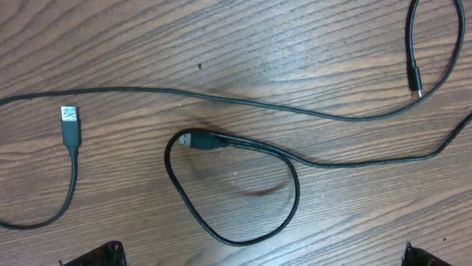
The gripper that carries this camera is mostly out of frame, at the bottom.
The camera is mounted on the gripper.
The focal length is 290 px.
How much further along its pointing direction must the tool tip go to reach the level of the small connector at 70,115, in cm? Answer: 18.5 cm
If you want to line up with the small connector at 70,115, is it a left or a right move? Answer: left
